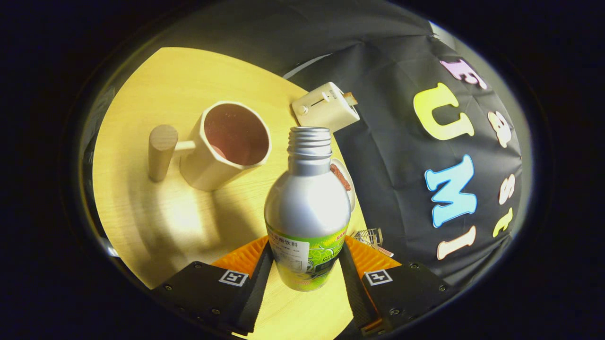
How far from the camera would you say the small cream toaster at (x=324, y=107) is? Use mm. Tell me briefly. 405 millimetres.
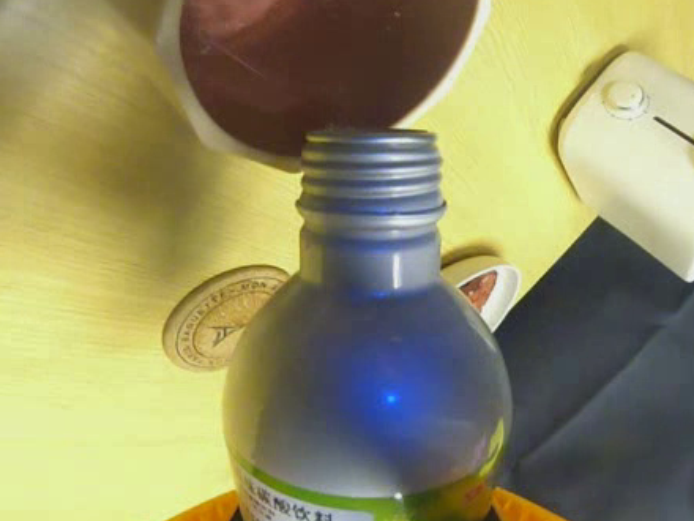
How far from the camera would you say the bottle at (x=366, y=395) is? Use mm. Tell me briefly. 88 millimetres.
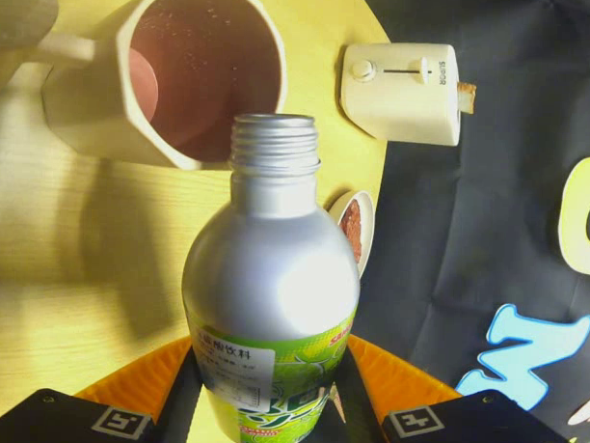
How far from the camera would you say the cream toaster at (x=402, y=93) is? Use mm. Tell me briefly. 358 millimetres.
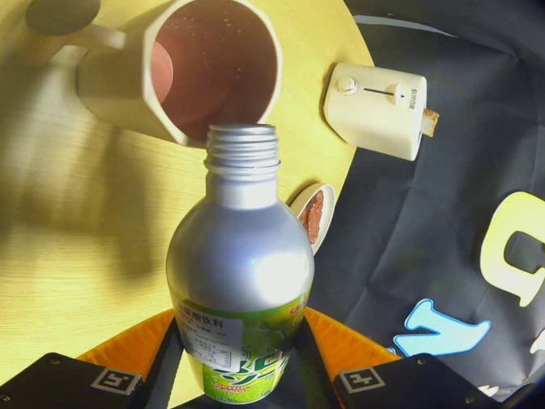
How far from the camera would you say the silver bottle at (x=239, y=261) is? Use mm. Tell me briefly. 87 millimetres.
